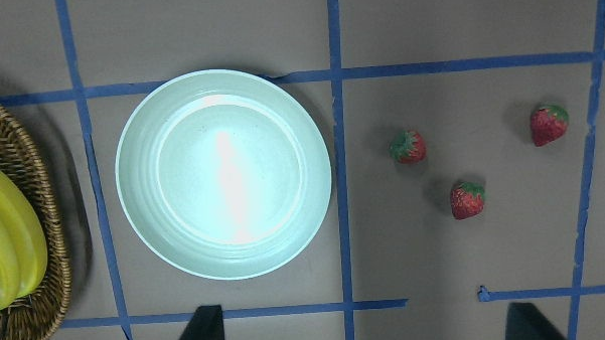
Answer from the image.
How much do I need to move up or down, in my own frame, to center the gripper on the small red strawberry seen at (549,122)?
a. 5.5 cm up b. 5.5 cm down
a
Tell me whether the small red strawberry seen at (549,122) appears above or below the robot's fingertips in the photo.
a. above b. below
a
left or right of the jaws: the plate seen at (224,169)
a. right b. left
b
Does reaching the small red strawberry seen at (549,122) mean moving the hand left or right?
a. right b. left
a
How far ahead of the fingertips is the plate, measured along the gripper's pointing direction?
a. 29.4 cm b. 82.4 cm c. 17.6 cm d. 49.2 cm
a
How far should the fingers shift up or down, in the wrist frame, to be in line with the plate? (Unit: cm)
1.0 cm up.
